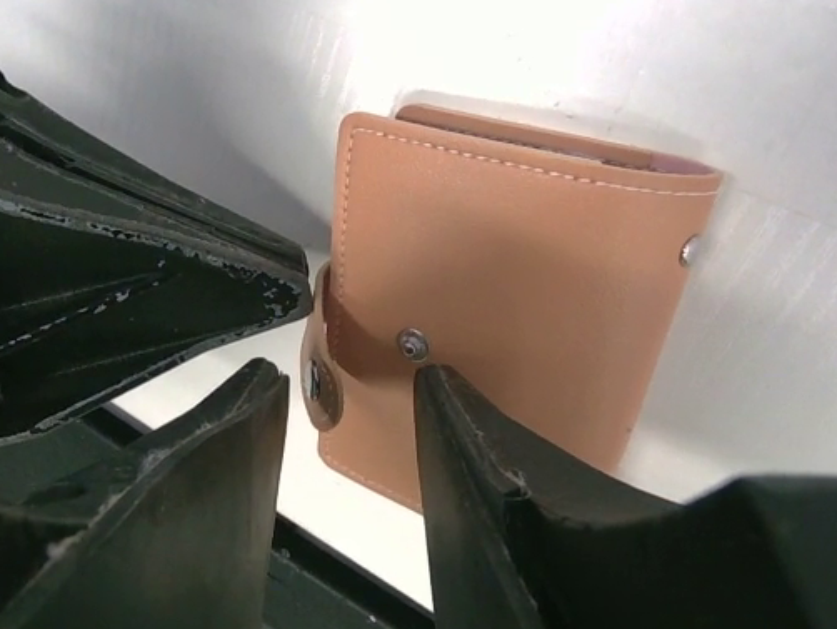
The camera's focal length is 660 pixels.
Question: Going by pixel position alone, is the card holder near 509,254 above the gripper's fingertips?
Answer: yes

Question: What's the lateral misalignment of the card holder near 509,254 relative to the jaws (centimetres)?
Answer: right 3.5

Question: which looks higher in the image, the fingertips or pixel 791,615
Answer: the fingertips

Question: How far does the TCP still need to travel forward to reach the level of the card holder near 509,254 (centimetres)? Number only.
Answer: 1.6

